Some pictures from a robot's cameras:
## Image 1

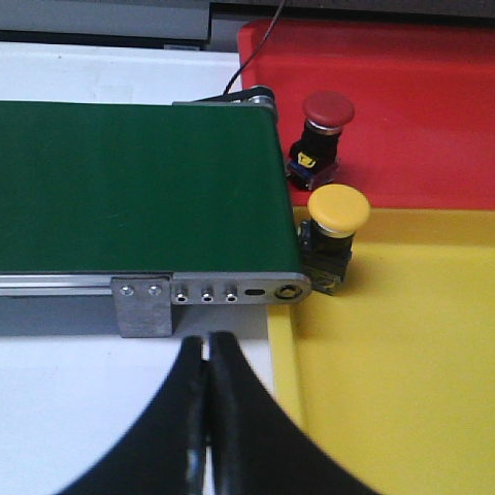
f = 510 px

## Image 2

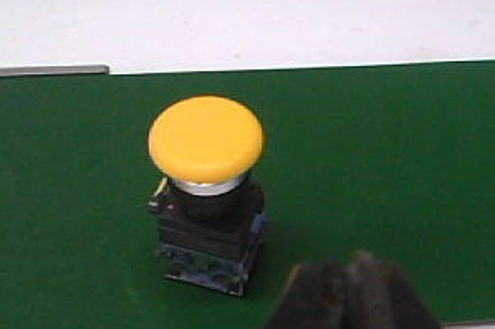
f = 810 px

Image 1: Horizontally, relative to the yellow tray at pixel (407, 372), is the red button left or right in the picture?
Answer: Left
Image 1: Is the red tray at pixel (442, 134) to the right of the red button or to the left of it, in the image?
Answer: Right
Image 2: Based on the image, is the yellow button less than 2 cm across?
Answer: No
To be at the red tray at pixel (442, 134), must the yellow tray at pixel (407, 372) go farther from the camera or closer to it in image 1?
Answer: Farther
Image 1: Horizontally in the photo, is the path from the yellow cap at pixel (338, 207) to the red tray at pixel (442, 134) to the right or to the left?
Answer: Right
